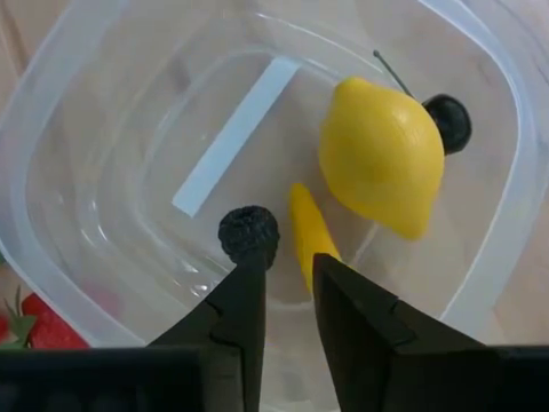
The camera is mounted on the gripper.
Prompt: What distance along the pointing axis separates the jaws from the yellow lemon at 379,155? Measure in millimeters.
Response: Along where the gripper points, the separation between its tips and the yellow lemon at 379,155 is 29 mm.

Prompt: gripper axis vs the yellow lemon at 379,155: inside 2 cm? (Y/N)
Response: N

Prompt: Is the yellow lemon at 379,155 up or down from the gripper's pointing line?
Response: For pointing at the yellow lemon at 379,155, the required vertical shift in the end effector's frame is up.

